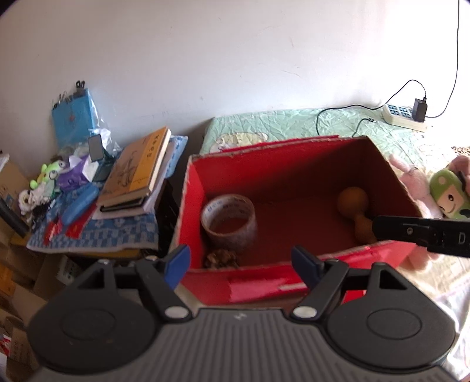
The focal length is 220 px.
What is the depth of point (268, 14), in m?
0.447
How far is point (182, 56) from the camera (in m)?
0.570
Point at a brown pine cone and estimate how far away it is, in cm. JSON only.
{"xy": [220, 260], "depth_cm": 29.7}
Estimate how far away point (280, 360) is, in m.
0.042
